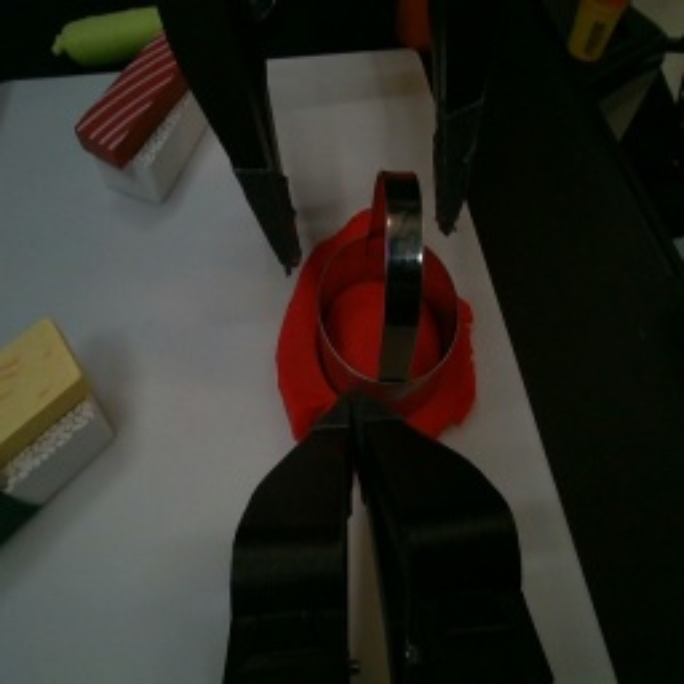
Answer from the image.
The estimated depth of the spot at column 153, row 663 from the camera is 14.9 cm.
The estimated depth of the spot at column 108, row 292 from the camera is 20.9 cm.
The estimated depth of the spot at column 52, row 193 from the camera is 23.2 cm.
